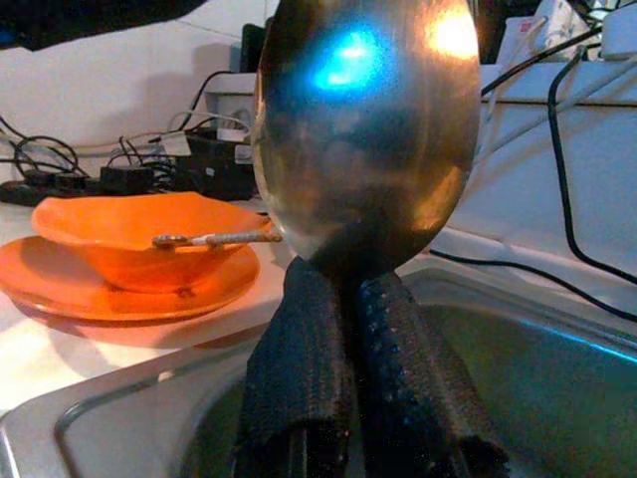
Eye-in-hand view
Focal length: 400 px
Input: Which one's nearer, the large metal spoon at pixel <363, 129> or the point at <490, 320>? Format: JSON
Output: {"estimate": "large metal spoon at pixel <363, 129>"}
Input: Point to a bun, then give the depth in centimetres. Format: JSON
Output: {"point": null, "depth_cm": null}
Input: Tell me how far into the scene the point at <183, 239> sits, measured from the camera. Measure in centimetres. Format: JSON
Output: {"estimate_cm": 29.7}
